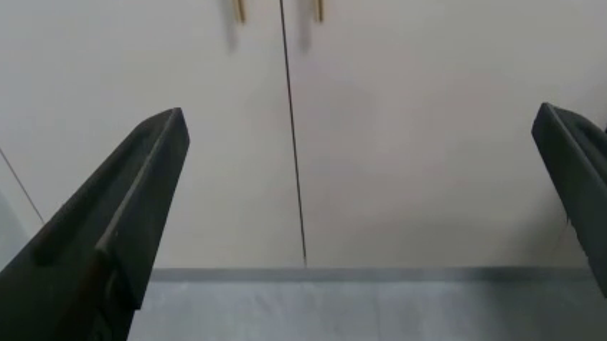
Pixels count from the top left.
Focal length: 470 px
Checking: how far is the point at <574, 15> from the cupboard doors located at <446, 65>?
14.5 centimetres
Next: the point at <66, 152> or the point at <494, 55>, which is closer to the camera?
The point at <494, 55>
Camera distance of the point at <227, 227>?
73.0 centimetres
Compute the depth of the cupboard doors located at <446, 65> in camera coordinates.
52.9 centimetres
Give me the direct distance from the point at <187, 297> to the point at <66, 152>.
36.1 centimetres
